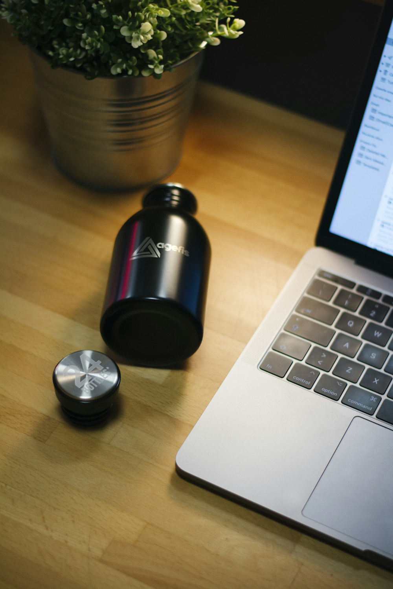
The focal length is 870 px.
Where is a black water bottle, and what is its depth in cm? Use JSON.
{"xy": [158, 280], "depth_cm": 54.8}
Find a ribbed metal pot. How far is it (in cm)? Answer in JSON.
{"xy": [116, 123], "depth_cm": 63.6}
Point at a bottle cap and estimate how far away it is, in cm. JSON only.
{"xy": [87, 386], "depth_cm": 53.4}
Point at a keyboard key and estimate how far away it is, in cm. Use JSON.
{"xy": [309, 330], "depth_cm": 59.9}
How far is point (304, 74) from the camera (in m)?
0.767
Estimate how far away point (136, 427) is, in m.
0.564
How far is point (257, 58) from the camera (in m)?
0.777
